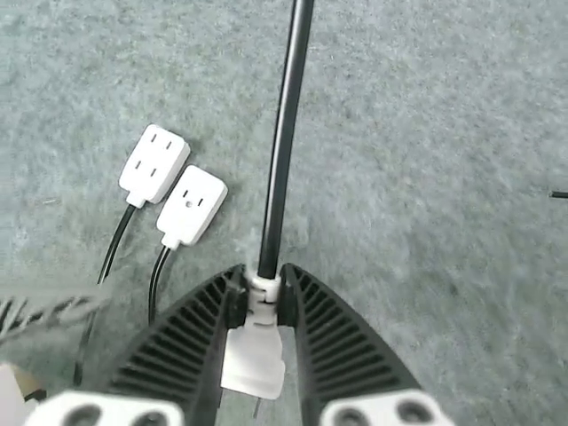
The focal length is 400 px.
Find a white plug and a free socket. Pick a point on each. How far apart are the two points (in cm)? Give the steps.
White plug: at (253, 356), depth ~ 12.6 cm
Free socket: at (193, 207), depth ~ 27.4 cm
Offset in the image plane ~ 7.4 cm
Depth offset = 27.4 - 12.6 = 14.8 cm
Total distance = sqrt(offset in the image plane**2 + depth offset**2) = sqrt(7.4**2 + 14.8**2) = 16.5 cm
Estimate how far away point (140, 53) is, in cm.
30.2
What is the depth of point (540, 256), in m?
0.283
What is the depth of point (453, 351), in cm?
27.7
